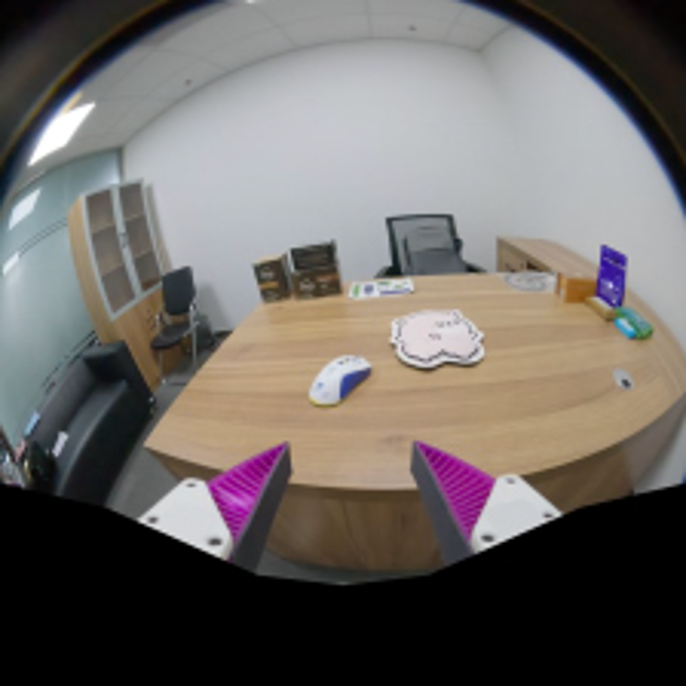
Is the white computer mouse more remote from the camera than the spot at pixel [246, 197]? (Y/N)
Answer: N
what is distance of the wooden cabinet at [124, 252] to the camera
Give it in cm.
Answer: 170.8
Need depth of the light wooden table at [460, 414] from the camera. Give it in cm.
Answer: 31.4
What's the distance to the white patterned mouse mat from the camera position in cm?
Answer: 45.3
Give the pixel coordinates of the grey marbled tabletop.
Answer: not in this picture
